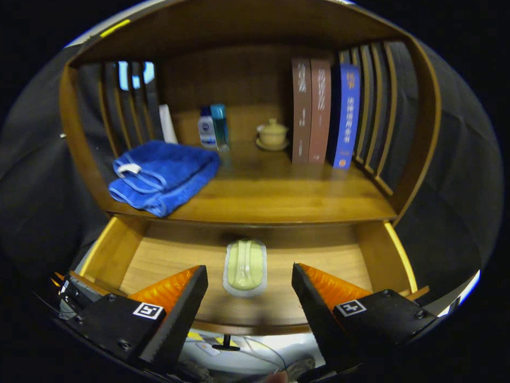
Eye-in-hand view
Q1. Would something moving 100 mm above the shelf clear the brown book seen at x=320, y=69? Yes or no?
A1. No

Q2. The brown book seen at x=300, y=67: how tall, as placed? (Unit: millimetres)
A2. Around 231 mm

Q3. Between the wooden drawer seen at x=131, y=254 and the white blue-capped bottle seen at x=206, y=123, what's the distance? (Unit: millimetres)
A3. Around 401 mm

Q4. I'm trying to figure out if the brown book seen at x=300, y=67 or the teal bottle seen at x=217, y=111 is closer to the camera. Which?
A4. The brown book

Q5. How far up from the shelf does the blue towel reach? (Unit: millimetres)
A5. Around 78 mm

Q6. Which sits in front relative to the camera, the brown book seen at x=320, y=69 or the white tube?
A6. The brown book

